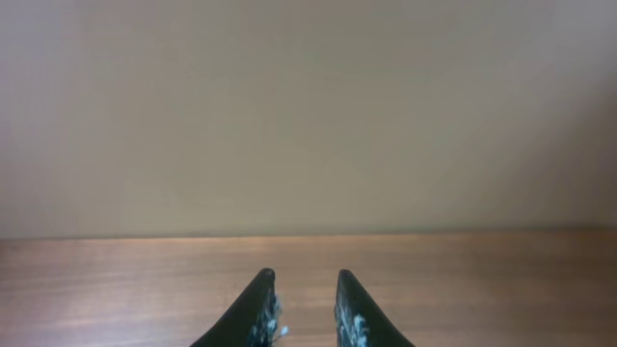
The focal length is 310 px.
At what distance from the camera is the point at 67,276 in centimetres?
62.6

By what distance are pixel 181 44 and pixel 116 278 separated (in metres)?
0.478

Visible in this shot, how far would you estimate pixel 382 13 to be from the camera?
47.6 centimetres

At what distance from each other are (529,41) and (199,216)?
28.14 inches

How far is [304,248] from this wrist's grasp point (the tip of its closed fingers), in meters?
0.630

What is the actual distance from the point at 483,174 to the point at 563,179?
204mm

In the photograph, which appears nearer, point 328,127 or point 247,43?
point 247,43

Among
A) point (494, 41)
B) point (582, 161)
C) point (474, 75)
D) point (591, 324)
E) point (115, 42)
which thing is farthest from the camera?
point (582, 161)

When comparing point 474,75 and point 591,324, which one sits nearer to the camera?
point 474,75

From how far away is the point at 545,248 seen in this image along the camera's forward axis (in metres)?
0.742

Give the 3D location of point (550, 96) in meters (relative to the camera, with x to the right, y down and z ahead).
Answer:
(0.456, -0.146, 0.583)

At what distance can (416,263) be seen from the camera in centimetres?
69.1

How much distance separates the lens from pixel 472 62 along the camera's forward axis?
20.95 inches

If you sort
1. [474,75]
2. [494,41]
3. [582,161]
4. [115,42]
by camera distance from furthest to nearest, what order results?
[582,161] → [474,75] → [494,41] → [115,42]

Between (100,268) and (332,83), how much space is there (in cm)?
60.0

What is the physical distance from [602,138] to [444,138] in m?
0.346

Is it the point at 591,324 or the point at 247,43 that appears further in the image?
the point at 591,324

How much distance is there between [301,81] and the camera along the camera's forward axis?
52.9 cm

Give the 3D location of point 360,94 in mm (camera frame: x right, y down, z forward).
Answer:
(90, -140, 554)

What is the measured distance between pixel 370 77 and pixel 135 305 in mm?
601

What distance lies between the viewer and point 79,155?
0.579m

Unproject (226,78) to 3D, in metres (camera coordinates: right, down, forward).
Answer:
(-0.137, -0.158, 0.516)

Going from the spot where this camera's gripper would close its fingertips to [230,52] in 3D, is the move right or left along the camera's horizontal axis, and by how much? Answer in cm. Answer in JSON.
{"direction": "left", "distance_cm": 12.3}

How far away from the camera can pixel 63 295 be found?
592 millimetres

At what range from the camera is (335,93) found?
0.547 metres

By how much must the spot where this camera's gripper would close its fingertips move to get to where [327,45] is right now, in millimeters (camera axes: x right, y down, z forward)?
(30, -239, 403)

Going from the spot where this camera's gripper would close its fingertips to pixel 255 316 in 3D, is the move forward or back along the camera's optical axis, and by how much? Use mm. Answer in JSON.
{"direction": "back", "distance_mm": 28}
